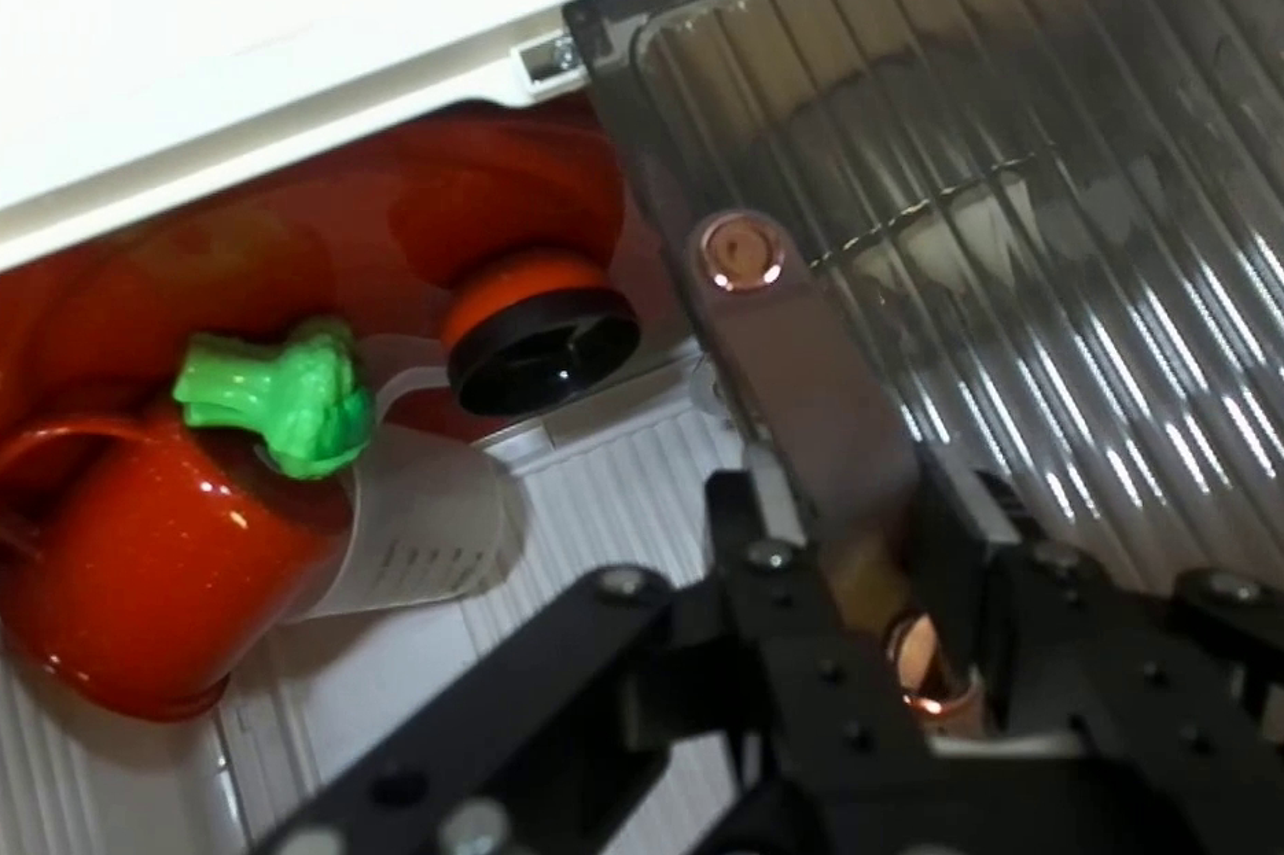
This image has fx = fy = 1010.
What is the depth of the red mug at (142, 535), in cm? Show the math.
Physical span ≈ 10.0 cm
Endpoints: (52, 674), (212, 430)
Apparent span = √((212 − 52)² + (674 − 430)²) = 292 px
Depth = focal length × physical span / apparent span = 1010 × 10.0 / 292 = 34.6 cm
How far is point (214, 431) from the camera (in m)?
0.332
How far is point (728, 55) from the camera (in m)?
0.213
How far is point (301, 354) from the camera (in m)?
0.326
